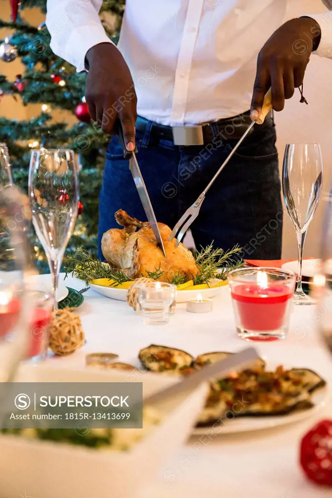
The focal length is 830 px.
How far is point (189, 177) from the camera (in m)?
1.899
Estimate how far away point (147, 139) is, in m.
1.912
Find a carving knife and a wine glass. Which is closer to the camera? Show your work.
Carving knife: pixel (141, 188), depth ≈ 145.7 cm
Wine glass: pixel (54, 204), depth ≈ 125.5 cm
Depths: 125.5 < 145.7
Closer to the camera: wine glass
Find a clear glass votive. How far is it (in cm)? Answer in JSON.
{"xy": [262, 302], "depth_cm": 118.0}
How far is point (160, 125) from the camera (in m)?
1.905
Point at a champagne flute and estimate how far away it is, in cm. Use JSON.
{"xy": [302, 195], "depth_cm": 141.8}
